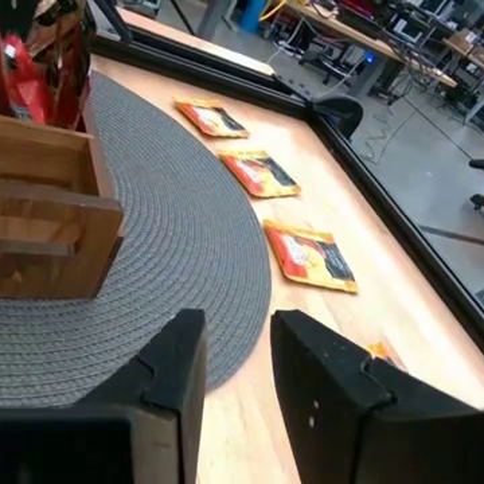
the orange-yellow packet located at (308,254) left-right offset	7.9 cm right
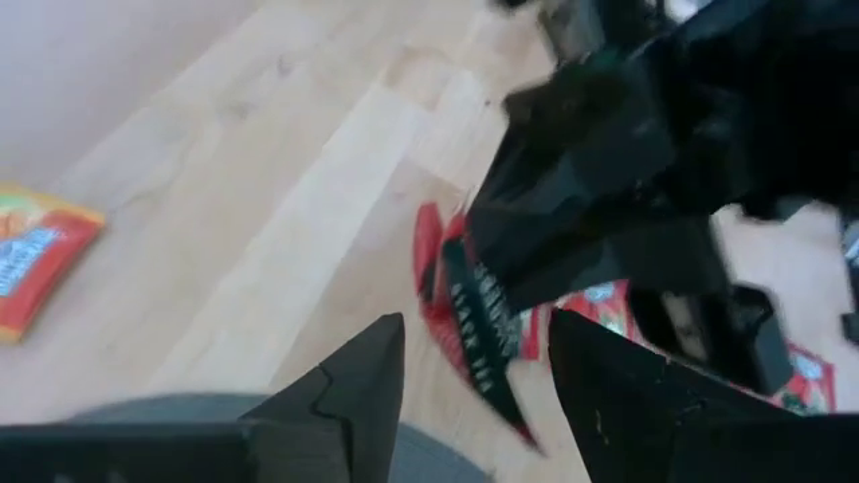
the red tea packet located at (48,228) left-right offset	18.8 cm left
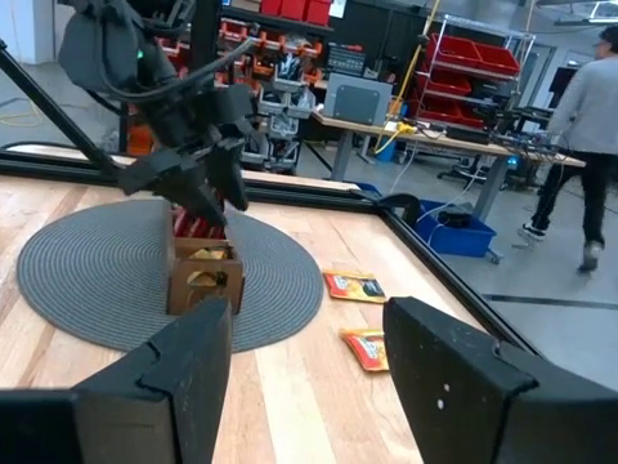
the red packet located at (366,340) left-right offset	9.4 cm right
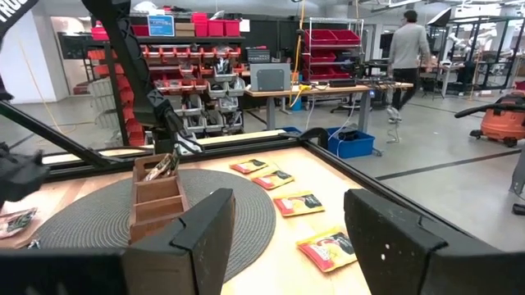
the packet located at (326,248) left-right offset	7.4 cm right
